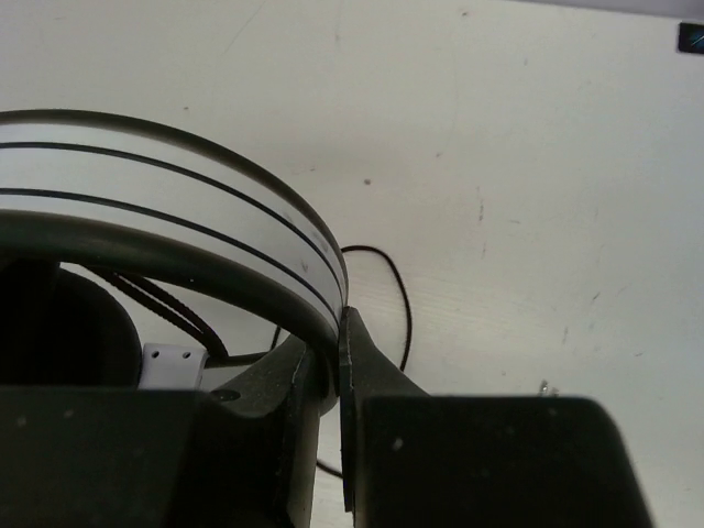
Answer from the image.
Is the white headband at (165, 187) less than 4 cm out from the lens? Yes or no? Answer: No.
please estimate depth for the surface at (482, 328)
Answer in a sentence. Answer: In camera coordinates, the surface at (482, 328) has a depth of 39 cm.
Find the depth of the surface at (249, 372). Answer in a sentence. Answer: The range from the camera to the surface at (249, 372) is 9 cm.
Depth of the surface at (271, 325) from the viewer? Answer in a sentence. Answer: The distance between the lens and the surface at (271, 325) is 40 cm.
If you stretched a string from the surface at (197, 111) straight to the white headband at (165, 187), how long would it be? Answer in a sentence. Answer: The real-world distance between the surface at (197, 111) and the white headband at (165, 187) is approximately 41 cm.
